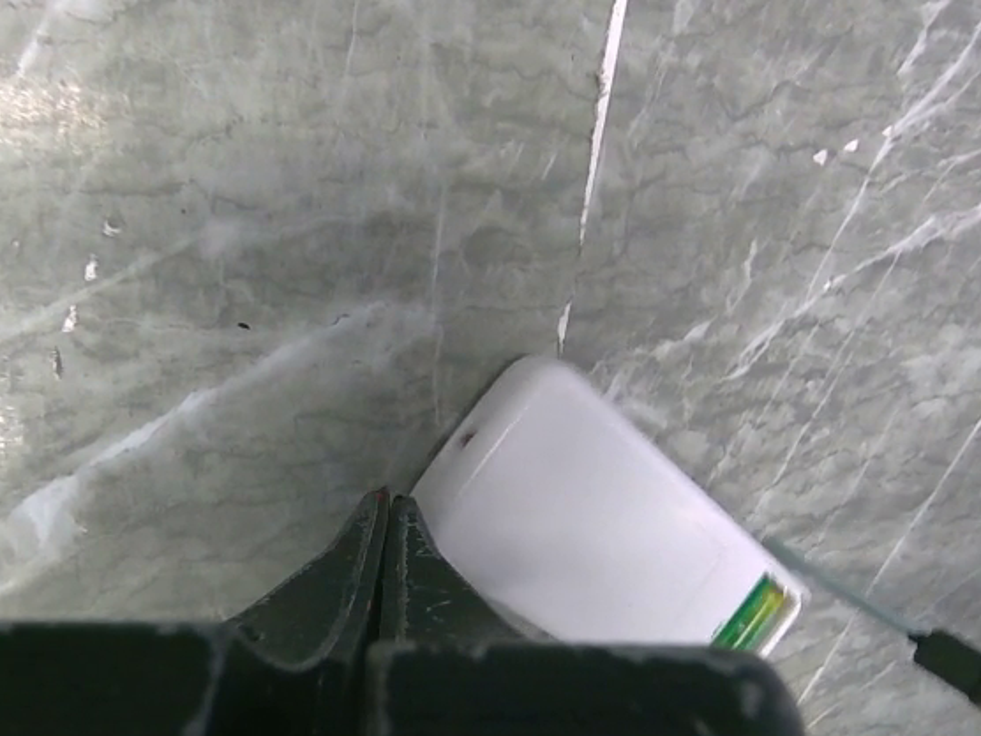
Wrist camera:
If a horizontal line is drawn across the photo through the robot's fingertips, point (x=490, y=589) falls below it.
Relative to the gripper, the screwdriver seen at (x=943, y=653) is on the right.
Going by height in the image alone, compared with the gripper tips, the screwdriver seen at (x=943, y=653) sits lower.
